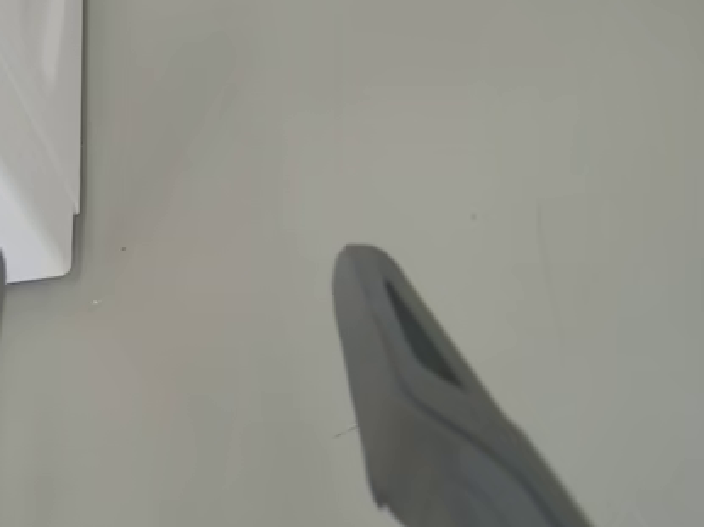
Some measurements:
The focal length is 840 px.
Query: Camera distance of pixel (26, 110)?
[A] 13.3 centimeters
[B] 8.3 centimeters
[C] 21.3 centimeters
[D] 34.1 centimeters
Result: [D]
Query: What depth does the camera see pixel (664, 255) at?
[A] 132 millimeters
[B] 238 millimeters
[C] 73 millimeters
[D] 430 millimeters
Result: [D]
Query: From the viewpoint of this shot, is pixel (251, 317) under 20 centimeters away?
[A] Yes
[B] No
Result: [B]
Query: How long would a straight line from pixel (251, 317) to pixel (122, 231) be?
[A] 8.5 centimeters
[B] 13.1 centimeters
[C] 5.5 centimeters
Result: [A]
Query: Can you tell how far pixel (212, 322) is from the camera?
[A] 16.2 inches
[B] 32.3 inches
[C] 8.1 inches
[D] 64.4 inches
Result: [A]
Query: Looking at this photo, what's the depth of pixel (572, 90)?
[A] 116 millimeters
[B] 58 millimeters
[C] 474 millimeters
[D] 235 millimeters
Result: [C]
